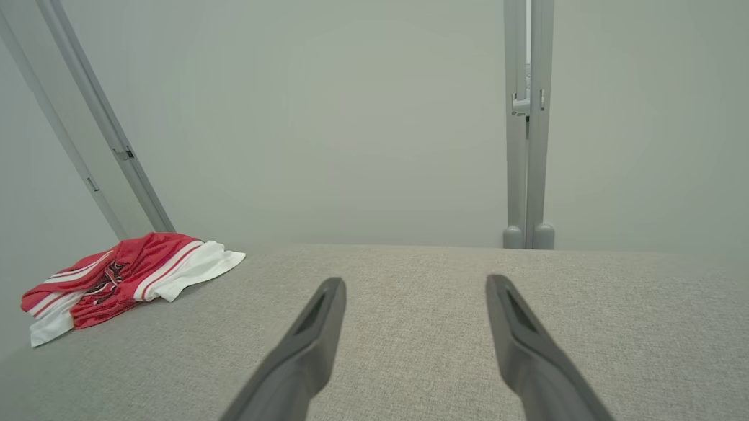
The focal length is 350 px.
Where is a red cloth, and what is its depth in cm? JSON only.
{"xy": [109, 272], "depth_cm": 43.6}
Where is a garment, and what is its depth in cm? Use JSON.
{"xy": [151, 265], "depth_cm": 45.3}
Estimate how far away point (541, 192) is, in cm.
67.0
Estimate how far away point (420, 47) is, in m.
0.600
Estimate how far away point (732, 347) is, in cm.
24.8
